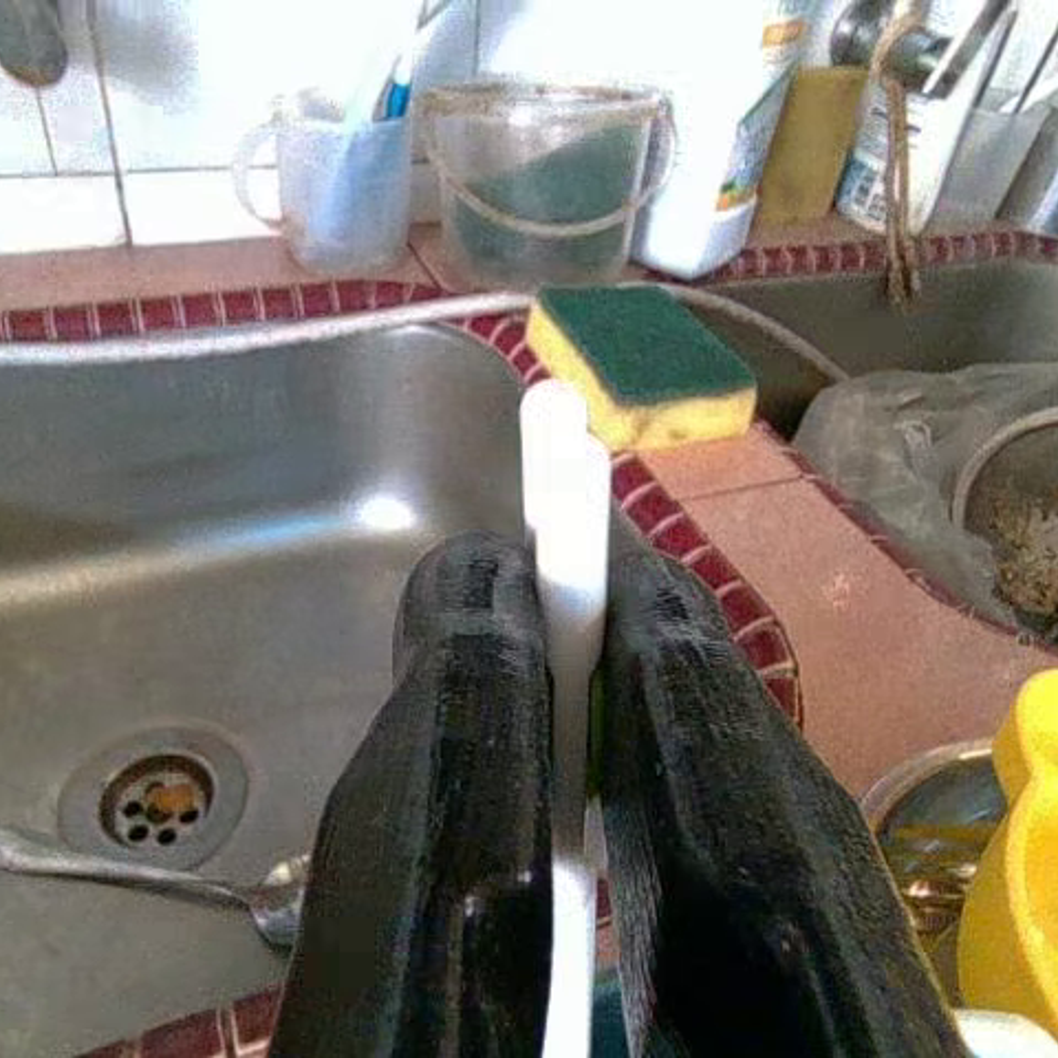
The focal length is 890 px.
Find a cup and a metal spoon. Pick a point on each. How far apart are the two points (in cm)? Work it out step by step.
Cup: pixel (344, 170), depth ≈ 43.3 cm
Metal spoon: pixel (272, 902), depth ≈ 38.2 cm
Difference across the image ≈ 33.7 cm
Depth difference = 43.3 - 38.2 = 5.1 cm
Straight-line distance = sqrt(difference across the image^2 + depth difference^2) = sqrt(33.7^2 + 5.1^2) = 34.1 cm
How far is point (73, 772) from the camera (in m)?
0.42
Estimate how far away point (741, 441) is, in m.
0.39
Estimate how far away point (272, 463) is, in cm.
49.4
